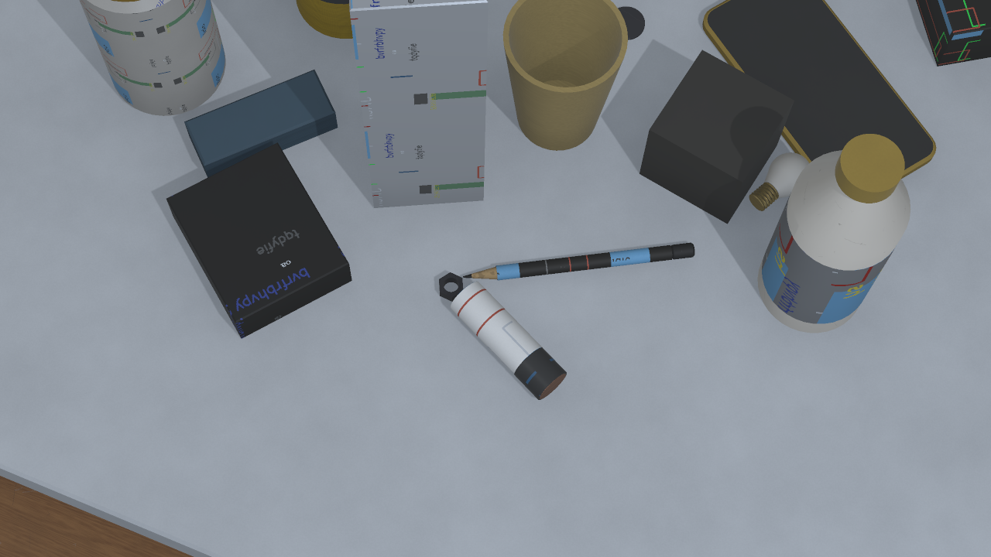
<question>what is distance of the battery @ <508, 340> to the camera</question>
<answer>926 millimeters</answer>
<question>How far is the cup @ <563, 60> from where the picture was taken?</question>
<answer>983 millimeters</answer>
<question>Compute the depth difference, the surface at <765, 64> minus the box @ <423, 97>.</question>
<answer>148 millimeters</answer>
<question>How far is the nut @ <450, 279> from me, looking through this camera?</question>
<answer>956 millimeters</answer>
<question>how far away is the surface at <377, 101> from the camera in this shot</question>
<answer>853 millimeters</answer>
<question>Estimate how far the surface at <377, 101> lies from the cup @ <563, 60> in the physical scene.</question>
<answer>165 millimeters</answer>
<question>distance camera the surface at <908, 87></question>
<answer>1007 millimeters</answer>
